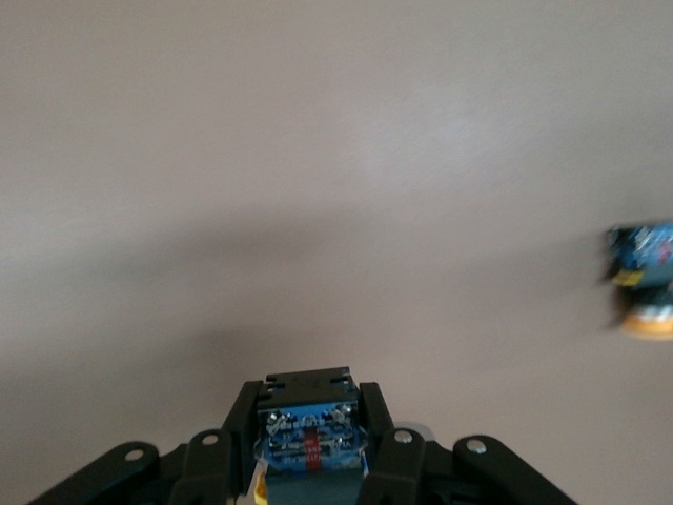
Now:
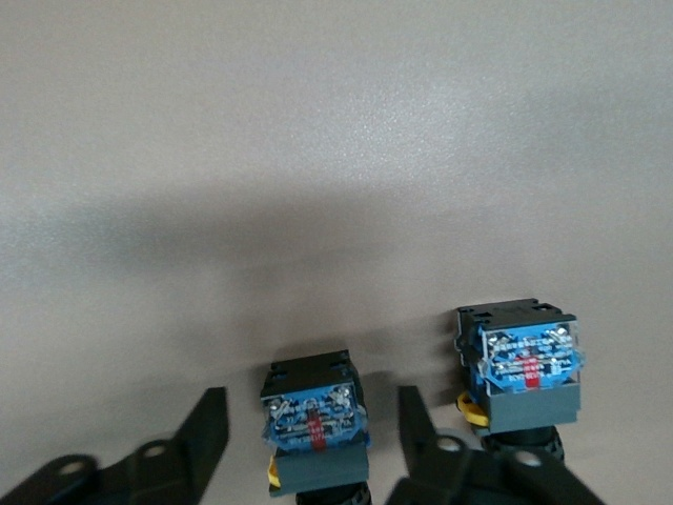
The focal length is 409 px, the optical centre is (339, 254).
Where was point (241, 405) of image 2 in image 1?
[495, 283]
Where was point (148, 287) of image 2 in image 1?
[453, 218]
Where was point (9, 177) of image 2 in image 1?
[388, 159]
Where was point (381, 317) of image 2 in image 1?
[572, 233]
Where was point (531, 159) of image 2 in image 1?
[654, 147]
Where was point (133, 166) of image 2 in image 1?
[451, 153]
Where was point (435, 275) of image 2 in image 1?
[601, 209]
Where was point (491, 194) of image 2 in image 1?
[632, 165]
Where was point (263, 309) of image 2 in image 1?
[511, 229]
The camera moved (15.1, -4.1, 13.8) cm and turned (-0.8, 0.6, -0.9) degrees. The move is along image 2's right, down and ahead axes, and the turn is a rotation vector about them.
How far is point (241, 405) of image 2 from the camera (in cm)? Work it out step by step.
In image 1: (495, 283)
Lens distortion: small
Without the rotation = (495, 283) rotated by (0.8, -0.6, 0.9) degrees = (490, 280)
Disparity in x = 490 - 241 = 249 px
Pixels from centre = 490 - 339 = 151 px
Depth = (focal length * move right - pixels from centre * move ahead) / disparity = (409 * 15.1 - 151 * 13.8) / 249 = (6175.9 - 2083.8) / 249 = 4092.1 / 249 = 16.4 cm
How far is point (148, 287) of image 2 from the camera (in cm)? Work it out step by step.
In image 1: (453, 218)
Lens distortion: small
Without the rotation = (453, 218) rotated by (0.8, -0.6, 0.9) degrees = (449, 214)
Disparity in x = 449 - 148 = 301 px
Pixels from centre = 449 - 339 = 110 px
Depth = (focal length * move right - pixels from centre * move ahead) / disparity = (409 * 15.1 - 110 * 13.8) / 301 = (6175.9 - 1518) / 301 = 4657.9 / 301 = 15.5 cm
